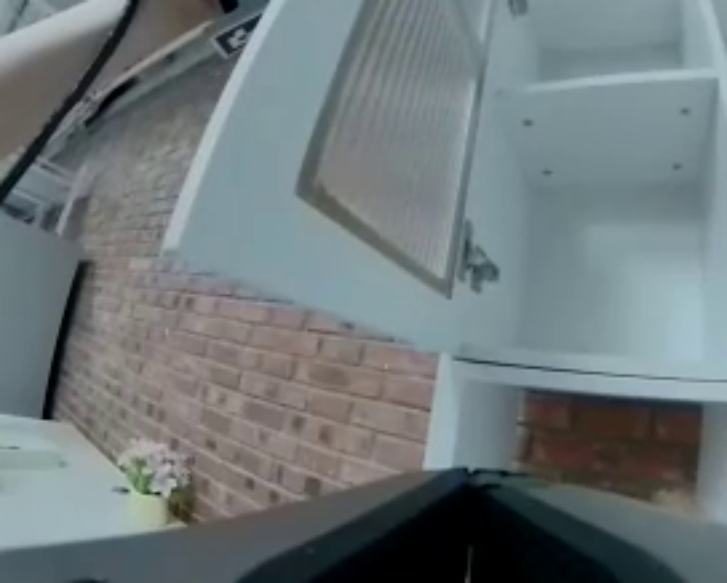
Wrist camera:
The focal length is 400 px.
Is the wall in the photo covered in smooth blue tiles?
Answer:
No, the wall is made of reddish-brown bricks.
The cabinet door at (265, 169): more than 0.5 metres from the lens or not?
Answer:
no
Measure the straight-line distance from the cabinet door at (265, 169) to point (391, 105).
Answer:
0.135 metres
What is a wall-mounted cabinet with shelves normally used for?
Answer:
Storing household items
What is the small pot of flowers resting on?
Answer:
The pot of flowers is on the white surface beside the wall.
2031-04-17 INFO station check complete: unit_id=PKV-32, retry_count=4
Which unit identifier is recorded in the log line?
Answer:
PKV-32
